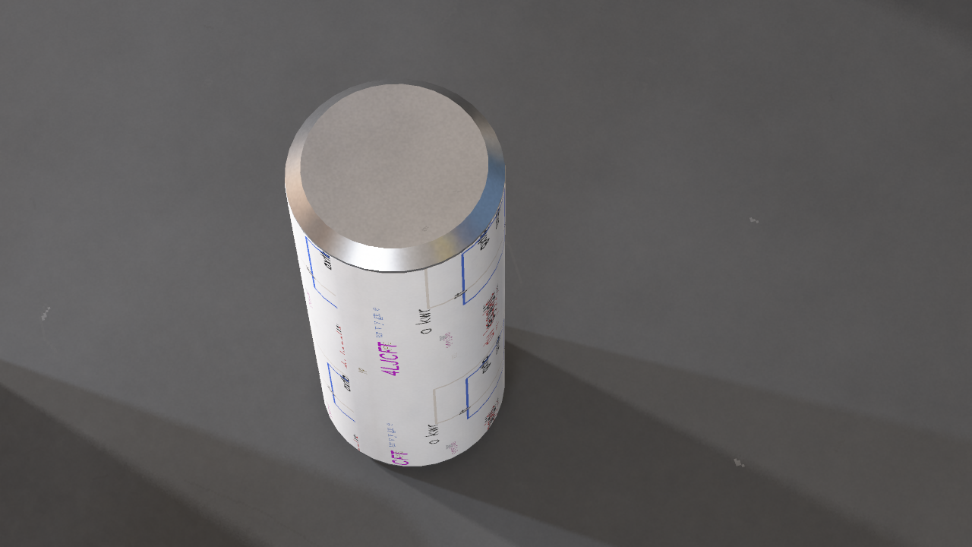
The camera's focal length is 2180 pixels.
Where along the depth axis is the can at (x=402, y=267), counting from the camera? About 511 mm
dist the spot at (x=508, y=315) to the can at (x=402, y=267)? About 142 mm
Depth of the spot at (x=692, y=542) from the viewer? About 618 mm
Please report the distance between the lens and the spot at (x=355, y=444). About 623 mm
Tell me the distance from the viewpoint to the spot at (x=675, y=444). About 631 mm
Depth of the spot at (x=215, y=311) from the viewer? About 651 mm
